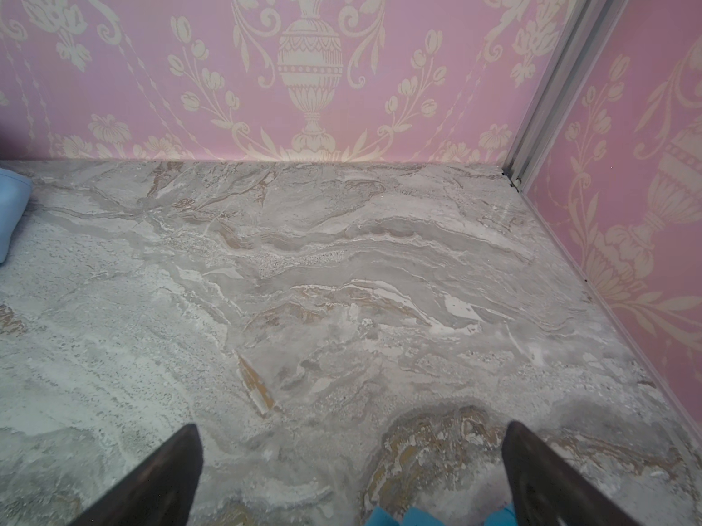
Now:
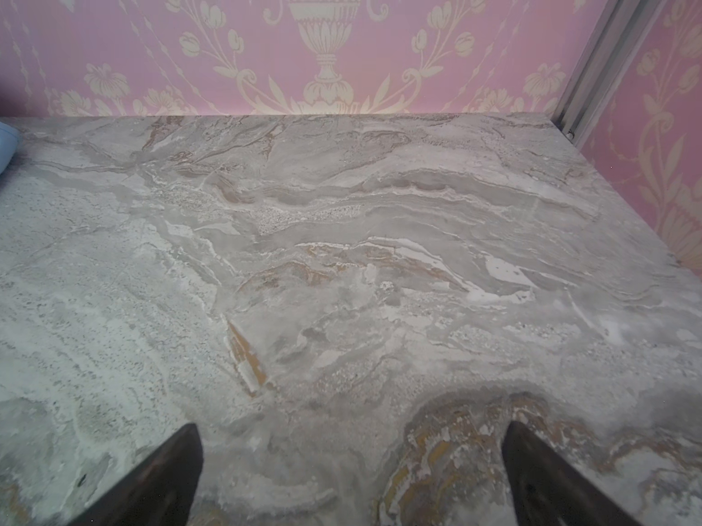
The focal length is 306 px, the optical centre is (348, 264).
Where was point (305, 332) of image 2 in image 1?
[303, 363]
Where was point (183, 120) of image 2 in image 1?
[182, 166]
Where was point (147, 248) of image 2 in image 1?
[163, 292]
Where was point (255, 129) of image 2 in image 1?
[249, 176]
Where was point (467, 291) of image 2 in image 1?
[430, 326]
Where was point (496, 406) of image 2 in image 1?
[450, 418]
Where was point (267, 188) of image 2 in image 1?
[264, 234]
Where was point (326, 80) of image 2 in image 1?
[311, 133]
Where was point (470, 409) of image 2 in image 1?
[431, 421]
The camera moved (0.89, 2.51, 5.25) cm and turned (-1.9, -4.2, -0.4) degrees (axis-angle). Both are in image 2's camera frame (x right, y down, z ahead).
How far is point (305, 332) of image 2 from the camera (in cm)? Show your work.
Match in image 1: (303, 363)
Lens distortion: small
Without the rotation = (303, 363) rotated by (1.9, 4.2, 0.4) degrees = (325, 351)
Parallax in x = 325 - 305 = 20 px
Pixels from centre = 325 - 348 = -23 px
Depth = (focal length * move right - pixels from centre * move ahead) / parallax = (306 * 0.89 - (-23) * 5.25) / 20 = (272.34 - (-120.75)) / 20 = 393.09 / 20 = 19.7 cm
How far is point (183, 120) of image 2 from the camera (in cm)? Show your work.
Match in image 1: (182, 166)
Lens distortion: small, but non-square pixels can throw off triangulation
Depth ≈ 37.1 cm
